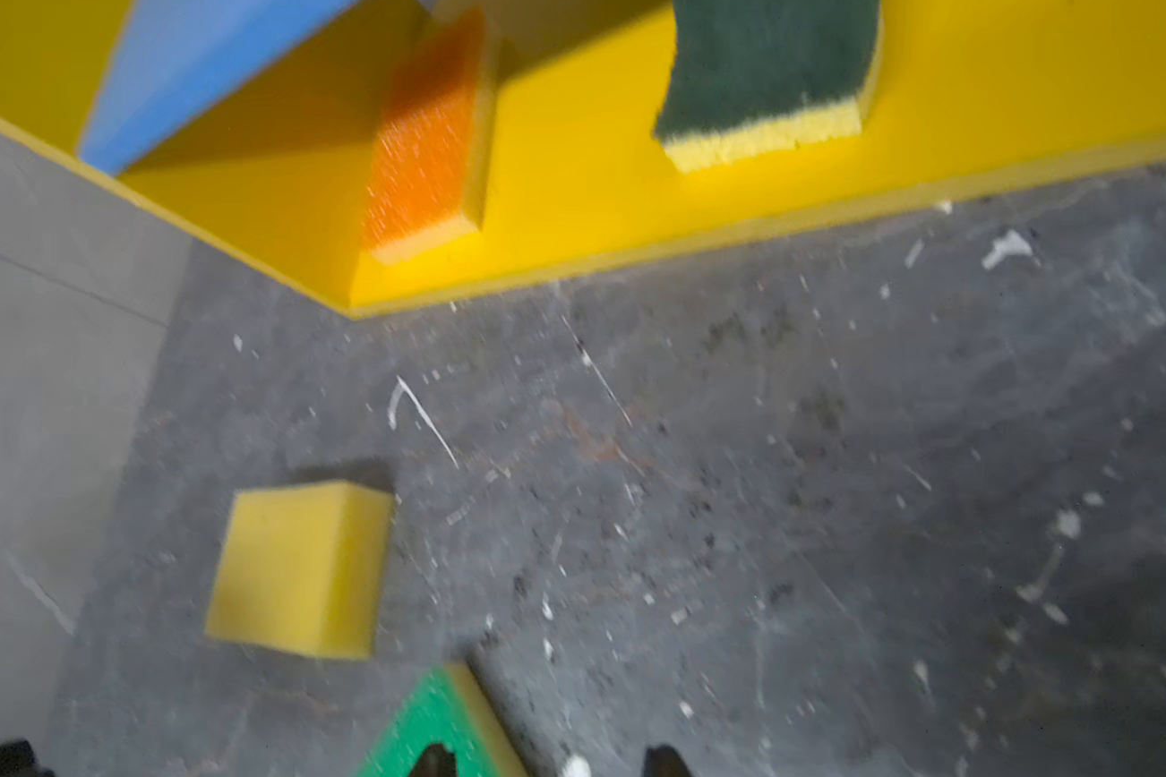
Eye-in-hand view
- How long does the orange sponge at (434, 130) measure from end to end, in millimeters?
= 117
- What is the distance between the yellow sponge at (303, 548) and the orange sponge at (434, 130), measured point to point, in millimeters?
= 201
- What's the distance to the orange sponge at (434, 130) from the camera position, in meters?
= 0.301
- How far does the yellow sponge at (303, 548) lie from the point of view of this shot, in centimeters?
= 27.8
